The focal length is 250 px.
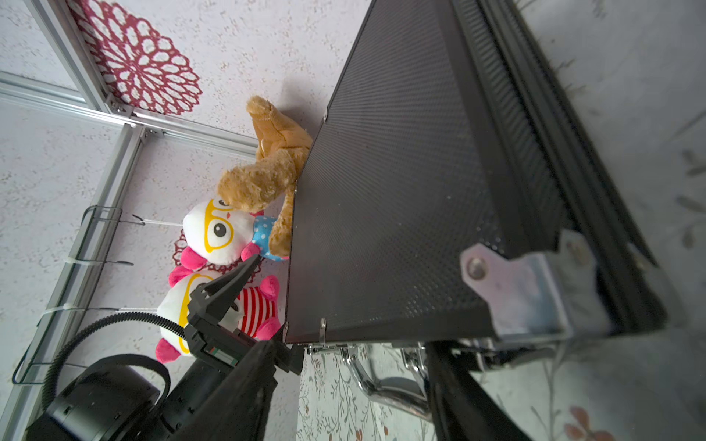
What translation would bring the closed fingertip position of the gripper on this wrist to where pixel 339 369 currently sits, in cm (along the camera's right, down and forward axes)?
(-1.3, 11.7, 19.4)

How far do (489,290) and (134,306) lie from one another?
566mm

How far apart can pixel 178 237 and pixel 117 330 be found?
0.546ft

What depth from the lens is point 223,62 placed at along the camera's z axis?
431 millimetres

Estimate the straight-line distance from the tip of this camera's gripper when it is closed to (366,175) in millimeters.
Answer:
87

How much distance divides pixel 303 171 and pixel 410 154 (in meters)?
0.27

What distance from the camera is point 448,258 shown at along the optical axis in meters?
0.08

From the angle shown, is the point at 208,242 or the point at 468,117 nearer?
the point at 468,117

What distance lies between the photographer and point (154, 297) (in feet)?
1.47

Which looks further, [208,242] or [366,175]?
[208,242]

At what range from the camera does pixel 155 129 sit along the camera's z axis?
520 millimetres

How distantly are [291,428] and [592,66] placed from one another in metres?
0.54

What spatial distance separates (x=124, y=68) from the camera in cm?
43.8

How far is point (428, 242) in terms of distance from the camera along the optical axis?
8.7 centimetres

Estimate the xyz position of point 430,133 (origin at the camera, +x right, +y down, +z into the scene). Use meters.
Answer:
(0.031, -0.029, 0.094)

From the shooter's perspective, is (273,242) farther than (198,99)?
No

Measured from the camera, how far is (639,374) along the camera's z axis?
0.262ft

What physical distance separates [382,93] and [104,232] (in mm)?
533

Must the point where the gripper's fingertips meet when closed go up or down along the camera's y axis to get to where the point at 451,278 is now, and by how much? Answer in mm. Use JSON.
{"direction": "up", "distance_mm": 33}

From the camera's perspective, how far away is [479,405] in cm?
6.4

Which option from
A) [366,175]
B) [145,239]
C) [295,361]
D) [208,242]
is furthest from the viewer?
[145,239]

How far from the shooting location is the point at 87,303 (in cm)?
37.7

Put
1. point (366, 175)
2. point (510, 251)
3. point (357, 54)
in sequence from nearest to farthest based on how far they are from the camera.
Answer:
point (510, 251), point (366, 175), point (357, 54)

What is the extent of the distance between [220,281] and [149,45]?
1.329 feet

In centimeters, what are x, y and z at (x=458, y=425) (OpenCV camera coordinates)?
(3.3, 6.0, 7.6)

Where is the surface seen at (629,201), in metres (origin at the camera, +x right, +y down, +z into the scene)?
(0.099, -0.005, 0.087)

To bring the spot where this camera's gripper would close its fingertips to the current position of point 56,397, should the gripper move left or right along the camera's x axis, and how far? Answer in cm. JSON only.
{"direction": "left", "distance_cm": 24.3}
